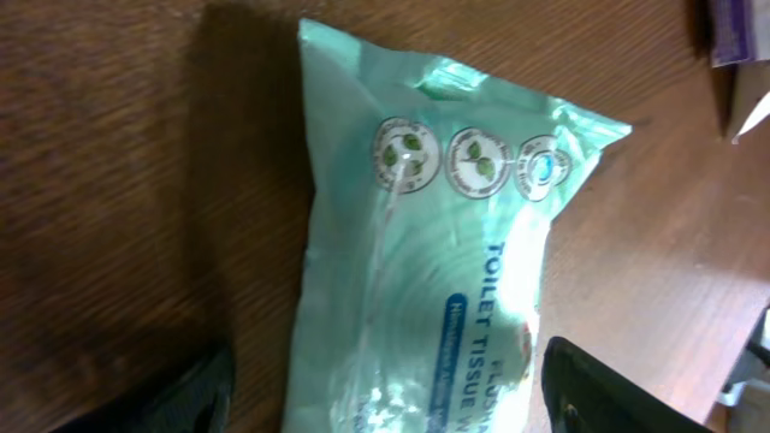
What is the up/down distance the TCP must travel in the tool frame to align with the mint-green plastic pouch, in centimetres? Number only. Use signs: + is down.
Answer:
-5.1
By how much, and which way, is the mint-green plastic pouch off to the side of the gripper, in centimetres? Number only. Positive means left.
Answer:
-1.4
At what distance from the camera does the mint-green plastic pouch appear, in centimetres? Number only.
Answer:
7.3
